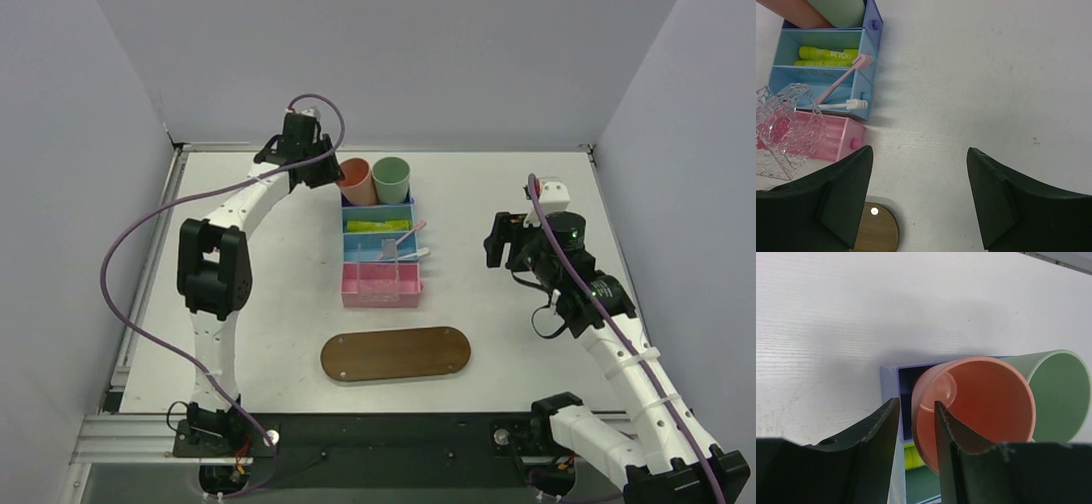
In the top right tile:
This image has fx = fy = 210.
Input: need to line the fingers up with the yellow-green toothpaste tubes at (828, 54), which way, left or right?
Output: left
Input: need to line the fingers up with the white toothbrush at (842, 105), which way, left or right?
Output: left
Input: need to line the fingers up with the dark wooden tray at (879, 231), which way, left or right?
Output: left
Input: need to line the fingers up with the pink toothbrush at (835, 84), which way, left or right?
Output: left
